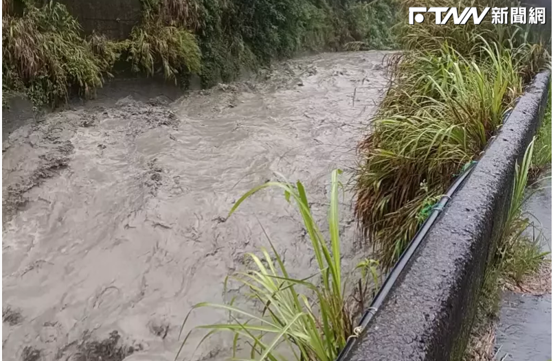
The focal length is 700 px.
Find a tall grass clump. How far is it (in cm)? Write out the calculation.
Position in the image: (516, 228)
Edge pixels: (516, 283), (534, 137)
Size in pixels = sqrt((534 - 516)^2 + (283 - 137)^2) = 147 px
Real size ≈ 80.0 cm
Distance from the camera = focal length * real size / size in pixels = 700 * 80.0 / 147 = 381.0 cm
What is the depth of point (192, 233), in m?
4.318
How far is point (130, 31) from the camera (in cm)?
533.2
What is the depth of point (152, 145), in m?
4.878
